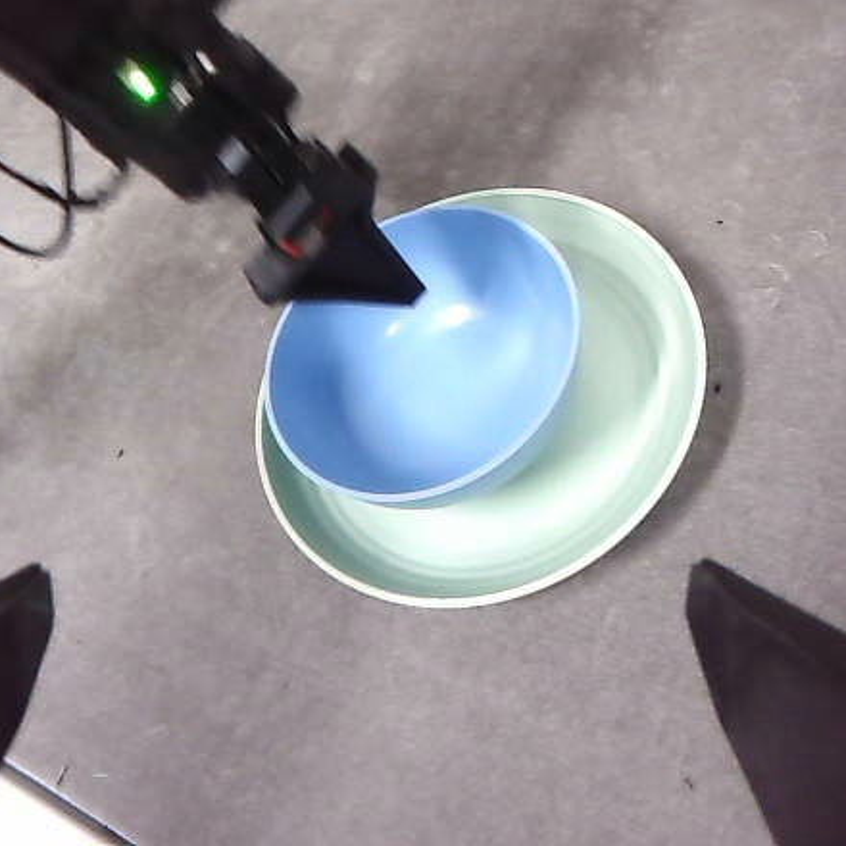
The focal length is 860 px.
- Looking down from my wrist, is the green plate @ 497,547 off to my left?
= No
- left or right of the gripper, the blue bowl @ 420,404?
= right
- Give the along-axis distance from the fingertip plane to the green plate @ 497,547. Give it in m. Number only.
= 0.204
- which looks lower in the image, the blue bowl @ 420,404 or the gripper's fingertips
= The gripper's fingertips
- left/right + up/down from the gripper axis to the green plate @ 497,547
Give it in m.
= right by 0.052; down by 0.121
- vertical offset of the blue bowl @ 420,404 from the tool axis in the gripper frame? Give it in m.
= down by 0.082
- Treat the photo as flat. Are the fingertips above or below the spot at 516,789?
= Above
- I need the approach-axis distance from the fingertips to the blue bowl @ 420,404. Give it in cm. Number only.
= 26.3
